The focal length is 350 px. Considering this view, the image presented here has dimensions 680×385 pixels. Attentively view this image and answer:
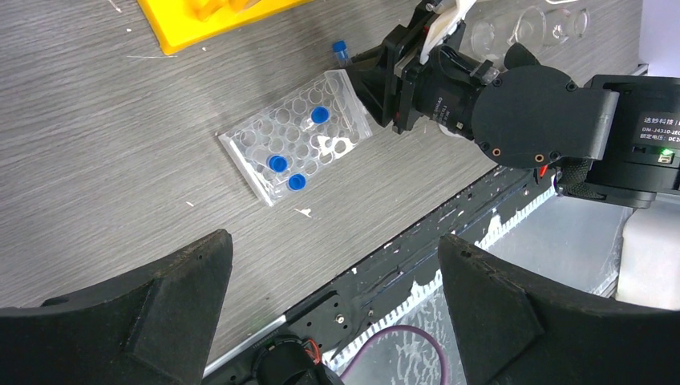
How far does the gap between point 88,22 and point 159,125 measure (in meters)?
0.085

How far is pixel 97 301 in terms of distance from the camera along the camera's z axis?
7.1cm

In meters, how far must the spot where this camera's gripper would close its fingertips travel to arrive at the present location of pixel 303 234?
0.249

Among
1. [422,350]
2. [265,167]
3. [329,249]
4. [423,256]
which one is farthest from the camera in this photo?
[422,350]

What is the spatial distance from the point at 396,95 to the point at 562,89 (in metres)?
0.131

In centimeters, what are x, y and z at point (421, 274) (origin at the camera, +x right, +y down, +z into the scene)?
(12.0, 11.7, 50.9)

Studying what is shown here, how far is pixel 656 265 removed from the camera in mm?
844

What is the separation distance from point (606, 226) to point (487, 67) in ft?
2.580

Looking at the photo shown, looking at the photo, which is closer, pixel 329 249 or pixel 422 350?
pixel 329 249

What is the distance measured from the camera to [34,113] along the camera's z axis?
250 mm

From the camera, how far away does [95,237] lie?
28.8 cm

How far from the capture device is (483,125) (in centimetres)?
22.8

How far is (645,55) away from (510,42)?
0.505 m

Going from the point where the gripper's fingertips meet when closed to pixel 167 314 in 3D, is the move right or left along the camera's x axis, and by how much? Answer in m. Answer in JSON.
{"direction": "left", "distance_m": 0.044}

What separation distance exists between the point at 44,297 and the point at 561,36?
0.635 metres

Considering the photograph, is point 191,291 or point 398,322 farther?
point 398,322

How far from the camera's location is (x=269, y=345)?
1.293ft

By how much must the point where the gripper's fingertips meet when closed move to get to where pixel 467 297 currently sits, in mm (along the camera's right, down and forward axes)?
(45, 16, -35)

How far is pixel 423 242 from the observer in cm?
49.9

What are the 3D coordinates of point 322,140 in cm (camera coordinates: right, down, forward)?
(-1.7, -5.5, 35.6)

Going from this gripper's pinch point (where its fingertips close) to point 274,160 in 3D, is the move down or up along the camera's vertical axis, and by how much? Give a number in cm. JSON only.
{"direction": "up", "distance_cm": 4.4}

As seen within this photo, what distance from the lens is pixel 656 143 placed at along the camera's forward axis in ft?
0.703

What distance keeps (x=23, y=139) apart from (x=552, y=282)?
13.15 inches

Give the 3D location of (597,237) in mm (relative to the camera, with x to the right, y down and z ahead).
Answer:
(604, 99, 805)

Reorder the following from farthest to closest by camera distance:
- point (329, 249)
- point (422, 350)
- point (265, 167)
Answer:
point (422, 350) → point (329, 249) → point (265, 167)

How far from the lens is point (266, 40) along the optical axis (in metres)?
0.321
